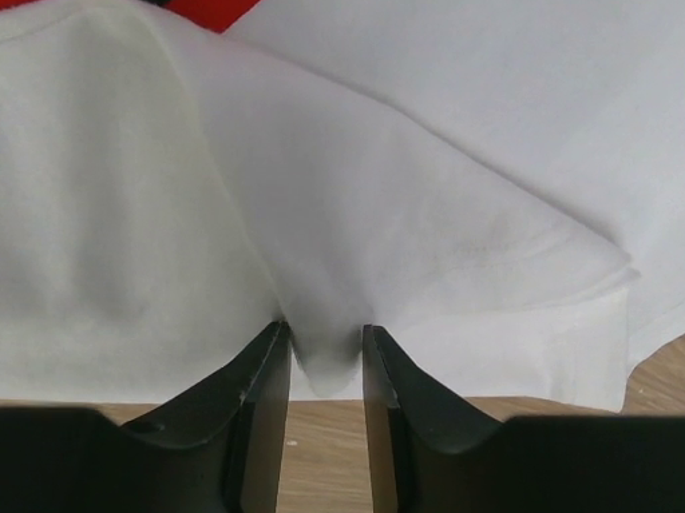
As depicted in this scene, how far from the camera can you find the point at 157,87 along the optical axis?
10.1 centimetres

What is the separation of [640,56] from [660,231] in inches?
2.99

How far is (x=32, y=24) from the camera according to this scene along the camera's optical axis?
9.0cm

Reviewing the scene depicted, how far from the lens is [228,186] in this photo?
0.12m

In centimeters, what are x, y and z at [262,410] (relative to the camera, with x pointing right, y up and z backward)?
(-1.4, -2.6, -8.8)

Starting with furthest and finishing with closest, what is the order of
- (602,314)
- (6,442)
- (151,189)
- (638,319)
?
1. (638,319)
2. (602,314)
3. (151,189)
4. (6,442)

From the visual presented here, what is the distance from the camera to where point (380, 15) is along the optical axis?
0.362ft

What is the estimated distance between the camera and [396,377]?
0.10 meters

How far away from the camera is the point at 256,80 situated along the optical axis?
0.337 feet

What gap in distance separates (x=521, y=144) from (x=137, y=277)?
0.348 ft

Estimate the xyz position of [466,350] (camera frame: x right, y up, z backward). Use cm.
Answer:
(4.2, -3.2, -17.8)

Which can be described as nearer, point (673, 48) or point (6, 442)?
point (6, 442)

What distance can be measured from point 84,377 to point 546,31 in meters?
0.14

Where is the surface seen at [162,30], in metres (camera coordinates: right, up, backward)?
(-0.032, 0.040, -0.093)

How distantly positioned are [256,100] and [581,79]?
8.7cm

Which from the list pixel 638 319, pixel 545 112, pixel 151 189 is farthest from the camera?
pixel 638 319

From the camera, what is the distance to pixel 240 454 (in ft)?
0.23

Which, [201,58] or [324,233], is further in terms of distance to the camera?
[324,233]

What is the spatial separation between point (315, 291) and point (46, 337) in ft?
0.22

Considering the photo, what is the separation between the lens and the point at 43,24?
0.09 meters

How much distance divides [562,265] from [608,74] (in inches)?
2.11

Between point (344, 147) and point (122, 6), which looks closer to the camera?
point (122, 6)

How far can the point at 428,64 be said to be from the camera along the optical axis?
0.396 ft
